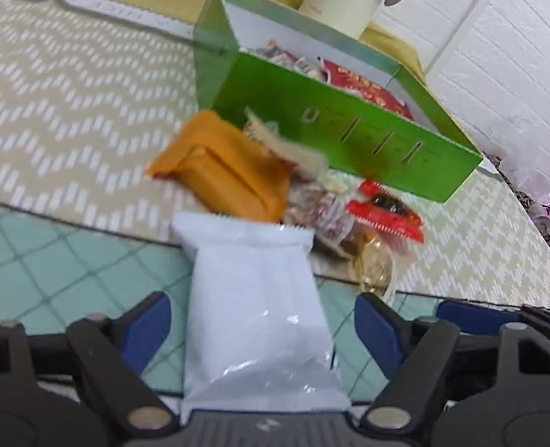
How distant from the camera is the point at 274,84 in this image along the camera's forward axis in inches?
10.70

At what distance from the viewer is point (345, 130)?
12.37 inches

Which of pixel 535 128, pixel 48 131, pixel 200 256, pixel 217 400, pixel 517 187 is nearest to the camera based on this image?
pixel 217 400

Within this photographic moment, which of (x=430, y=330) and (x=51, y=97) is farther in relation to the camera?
(x=51, y=97)

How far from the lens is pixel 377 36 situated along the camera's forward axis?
0.797 metres

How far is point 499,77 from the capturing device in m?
0.927

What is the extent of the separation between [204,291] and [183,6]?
439 millimetres

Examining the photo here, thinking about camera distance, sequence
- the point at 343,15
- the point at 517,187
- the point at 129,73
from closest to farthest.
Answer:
1. the point at 129,73
2. the point at 343,15
3. the point at 517,187

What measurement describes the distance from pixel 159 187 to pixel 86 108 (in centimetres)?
8.3

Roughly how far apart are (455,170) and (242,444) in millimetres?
381

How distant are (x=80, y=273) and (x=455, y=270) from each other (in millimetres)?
297

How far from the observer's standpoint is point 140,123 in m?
0.264

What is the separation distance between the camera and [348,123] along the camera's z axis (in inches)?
12.19

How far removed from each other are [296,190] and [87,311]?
15.2cm

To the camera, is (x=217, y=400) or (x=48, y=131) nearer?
(x=217, y=400)

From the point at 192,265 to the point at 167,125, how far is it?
4.70 inches

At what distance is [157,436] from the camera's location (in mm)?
56

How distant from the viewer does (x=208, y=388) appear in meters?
0.145

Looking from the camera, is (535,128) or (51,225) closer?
(51,225)

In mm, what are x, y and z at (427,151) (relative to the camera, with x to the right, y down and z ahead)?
(140, -64, 350)

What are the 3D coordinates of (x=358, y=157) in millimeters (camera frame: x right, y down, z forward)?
(71, -56, 339)

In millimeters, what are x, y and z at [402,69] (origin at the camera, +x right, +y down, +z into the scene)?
(172, -204, 501)

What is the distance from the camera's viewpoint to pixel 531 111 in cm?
102.5
